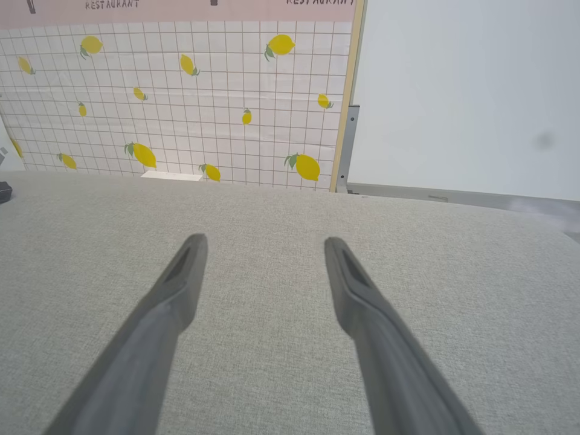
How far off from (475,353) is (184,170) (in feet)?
3.195

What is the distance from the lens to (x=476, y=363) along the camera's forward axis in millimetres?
263

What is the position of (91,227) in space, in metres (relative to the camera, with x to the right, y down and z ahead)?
(-0.260, 0.013, 0.365)

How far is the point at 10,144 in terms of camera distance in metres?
1.023

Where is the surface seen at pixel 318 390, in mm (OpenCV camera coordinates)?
(22, 132, 230)

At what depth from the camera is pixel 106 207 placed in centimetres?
41.0

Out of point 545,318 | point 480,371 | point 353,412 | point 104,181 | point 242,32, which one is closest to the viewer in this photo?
point 353,412

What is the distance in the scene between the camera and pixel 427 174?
115.4 cm

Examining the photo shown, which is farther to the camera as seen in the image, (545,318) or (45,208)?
(45,208)

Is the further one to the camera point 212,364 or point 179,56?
point 179,56

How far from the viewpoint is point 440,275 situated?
34.7 centimetres

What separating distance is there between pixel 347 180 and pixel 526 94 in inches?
23.59

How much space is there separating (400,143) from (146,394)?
116.1cm

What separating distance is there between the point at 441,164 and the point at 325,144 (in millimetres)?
468

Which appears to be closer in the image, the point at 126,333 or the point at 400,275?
the point at 126,333

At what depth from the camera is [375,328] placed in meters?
0.076

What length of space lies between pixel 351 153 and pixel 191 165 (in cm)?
58.2

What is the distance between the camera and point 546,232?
0.462 metres

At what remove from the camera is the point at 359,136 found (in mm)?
1096

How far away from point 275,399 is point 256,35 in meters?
0.868

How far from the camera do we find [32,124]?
979mm

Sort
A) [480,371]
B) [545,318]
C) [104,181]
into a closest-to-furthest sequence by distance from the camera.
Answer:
[480,371] → [545,318] → [104,181]

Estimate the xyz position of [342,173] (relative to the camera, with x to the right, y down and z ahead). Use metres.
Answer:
(0.197, -0.166, 1.139)
